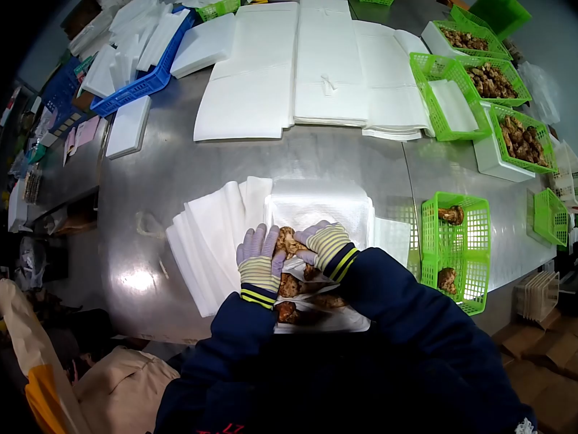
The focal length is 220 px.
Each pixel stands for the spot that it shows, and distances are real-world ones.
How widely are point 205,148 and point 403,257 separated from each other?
2.108ft

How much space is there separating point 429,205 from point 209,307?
64.1cm

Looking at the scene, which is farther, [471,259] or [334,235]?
[471,259]

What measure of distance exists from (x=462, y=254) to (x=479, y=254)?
6.5 centimetres

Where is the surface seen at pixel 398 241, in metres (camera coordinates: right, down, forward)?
(0.296, 0.066, 0.549)

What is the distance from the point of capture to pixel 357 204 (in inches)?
17.40

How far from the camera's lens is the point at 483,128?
1.582ft

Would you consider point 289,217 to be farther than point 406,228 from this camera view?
No

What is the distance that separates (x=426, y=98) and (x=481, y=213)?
40.9 cm

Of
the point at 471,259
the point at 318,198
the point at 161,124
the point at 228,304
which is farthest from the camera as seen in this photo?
the point at 161,124

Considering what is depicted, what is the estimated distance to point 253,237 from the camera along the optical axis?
1.421 feet

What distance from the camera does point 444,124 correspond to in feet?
1.67

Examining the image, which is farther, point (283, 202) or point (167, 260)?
point (167, 260)

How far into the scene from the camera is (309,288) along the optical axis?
0.44 meters

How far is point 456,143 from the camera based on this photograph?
0.58m

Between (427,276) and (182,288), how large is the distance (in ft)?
2.25

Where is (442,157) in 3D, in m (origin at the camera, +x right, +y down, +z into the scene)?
(0.485, -0.202, 0.574)

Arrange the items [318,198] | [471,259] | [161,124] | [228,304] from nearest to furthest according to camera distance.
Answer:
1. [228,304]
2. [318,198]
3. [471,259]
4. [161,124]

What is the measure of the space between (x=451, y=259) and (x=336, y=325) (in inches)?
16.41

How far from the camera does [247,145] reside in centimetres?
59.5

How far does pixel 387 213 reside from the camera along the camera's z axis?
562mm

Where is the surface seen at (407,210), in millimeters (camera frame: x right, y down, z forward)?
(332, -22, 562)

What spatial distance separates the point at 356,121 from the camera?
558 millimetres
